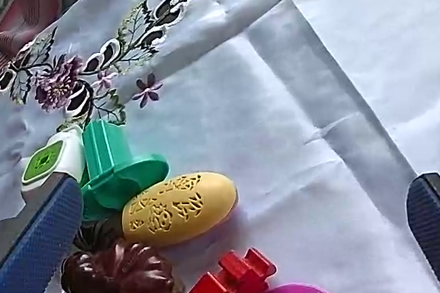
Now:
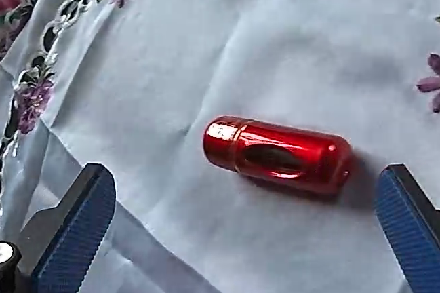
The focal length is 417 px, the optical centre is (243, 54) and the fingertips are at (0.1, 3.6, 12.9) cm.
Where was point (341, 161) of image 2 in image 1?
out of view
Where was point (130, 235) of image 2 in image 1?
[362, 135]
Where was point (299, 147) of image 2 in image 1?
out of view
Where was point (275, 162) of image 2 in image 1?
out of view
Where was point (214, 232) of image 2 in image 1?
out of view
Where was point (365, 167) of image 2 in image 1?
out of view
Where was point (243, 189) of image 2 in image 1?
out of view
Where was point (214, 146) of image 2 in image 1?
out of view
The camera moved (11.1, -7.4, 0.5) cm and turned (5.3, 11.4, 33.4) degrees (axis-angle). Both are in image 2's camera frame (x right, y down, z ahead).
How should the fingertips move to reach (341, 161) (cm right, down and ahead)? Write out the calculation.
Same point in image 1: out of view, so can't triangulate
Depth by eye: about 16.0 cm
Right of the camera: about 3.9 cm
Down from the camera: about 4.3 cm
Offset = (right, down, depth) - fingertips = (3.9, 4.3, 16.0) - (0.1, 3.6, 12.9) = (3.8, 0.7, 3.1) cm
If I closed now, would that point be between the fingertips? no
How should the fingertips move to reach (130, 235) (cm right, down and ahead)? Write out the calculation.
Same point in image 1: (362, 135)
Lens distortion: too large to triangulate
Depth by eye: about 23.0 cm
Right of the camera: about -6.9 cm
Down from the camera: about 11.0 cm
Offset = (right, down, depth) - fingertips = (-6.9, 11.0, 23.0) - (0.1, 3.6, 12.9) = (-7.0, 7.4, 10.1) cm
If I closed now, would that point be between the fingertips? no
